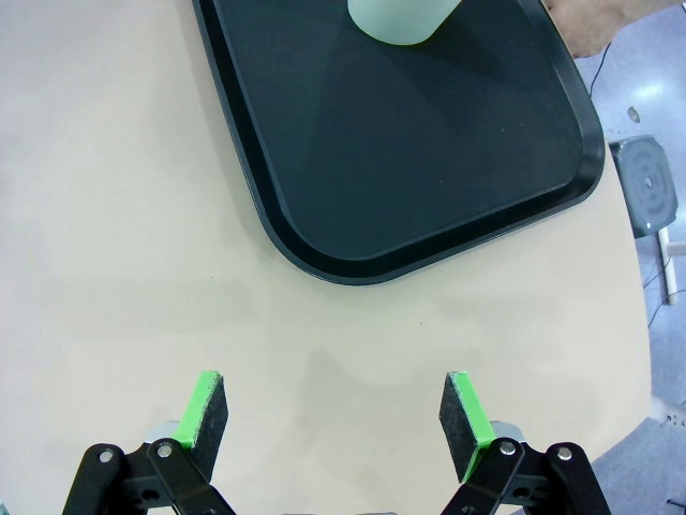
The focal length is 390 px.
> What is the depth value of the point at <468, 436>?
about 97 mm
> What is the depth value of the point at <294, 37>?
about 231 mm
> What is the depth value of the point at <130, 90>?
about 220 mm
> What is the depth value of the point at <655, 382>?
about 1309 mm
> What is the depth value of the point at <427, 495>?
about 254 mm
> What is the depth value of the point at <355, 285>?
about 243 mm
